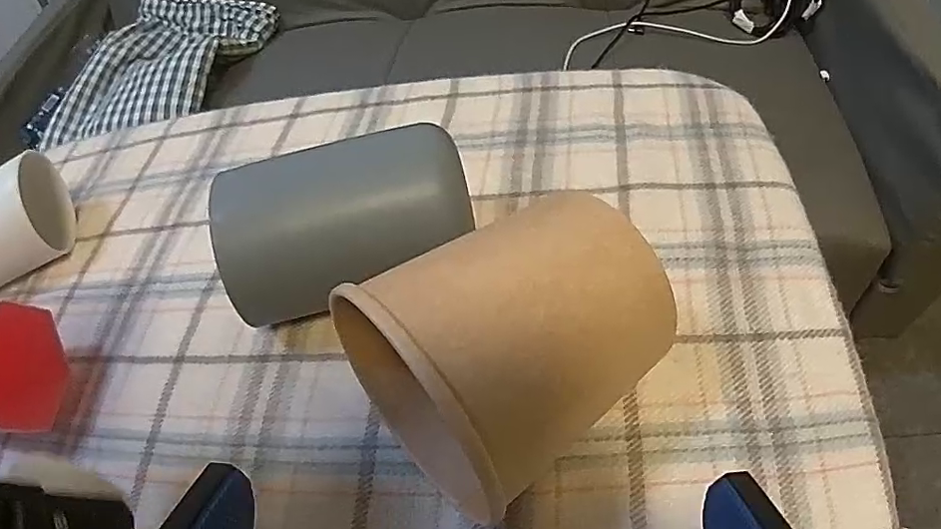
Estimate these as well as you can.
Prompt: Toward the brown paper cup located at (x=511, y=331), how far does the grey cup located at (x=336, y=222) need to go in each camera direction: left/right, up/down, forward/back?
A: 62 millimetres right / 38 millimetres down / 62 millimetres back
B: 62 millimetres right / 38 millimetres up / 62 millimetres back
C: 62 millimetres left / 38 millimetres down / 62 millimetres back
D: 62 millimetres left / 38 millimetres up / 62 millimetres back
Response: A

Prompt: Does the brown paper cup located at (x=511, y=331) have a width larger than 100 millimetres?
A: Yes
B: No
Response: B

